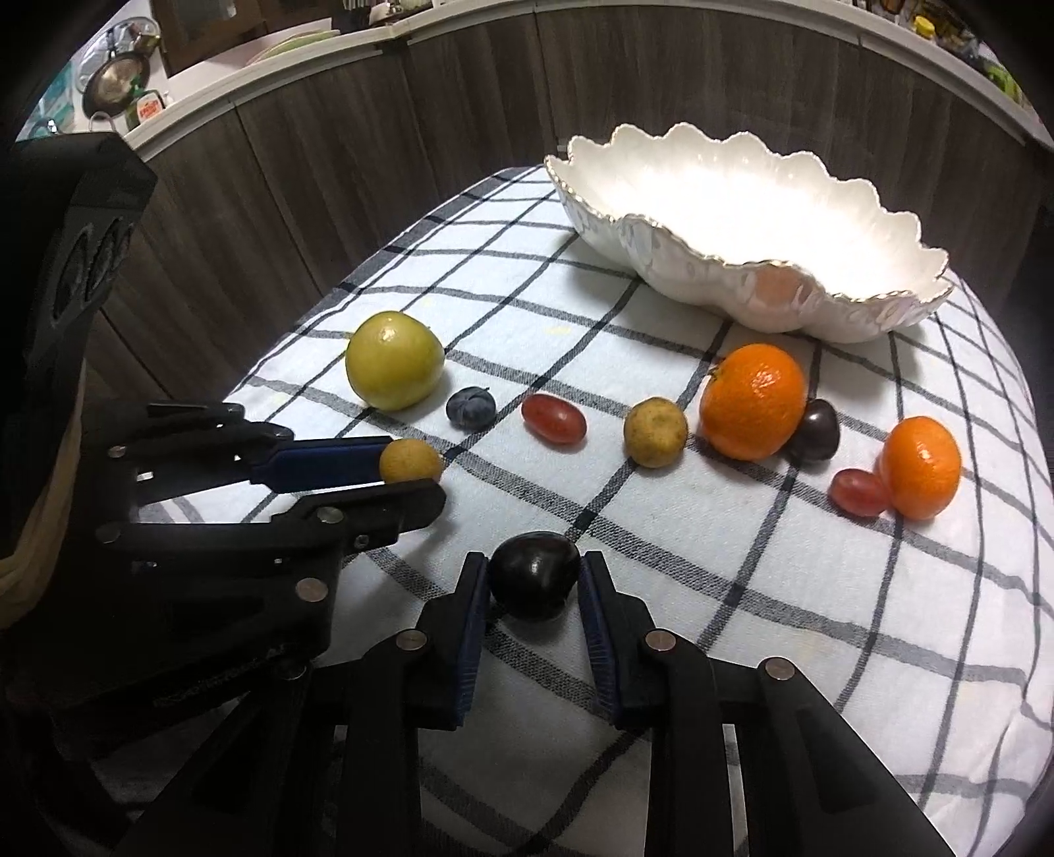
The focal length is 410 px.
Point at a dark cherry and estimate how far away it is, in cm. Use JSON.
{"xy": [532, 575], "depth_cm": 10.4}
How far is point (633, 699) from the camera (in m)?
0.062
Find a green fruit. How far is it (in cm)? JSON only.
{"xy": [393, 358], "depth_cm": 16.2}
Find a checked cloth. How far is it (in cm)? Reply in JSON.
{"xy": [755, 552], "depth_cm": 12.7}
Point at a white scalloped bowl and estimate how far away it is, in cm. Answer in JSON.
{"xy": [748, 230], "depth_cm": 25.5}
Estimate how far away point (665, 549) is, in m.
0.134
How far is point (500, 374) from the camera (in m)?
0.196
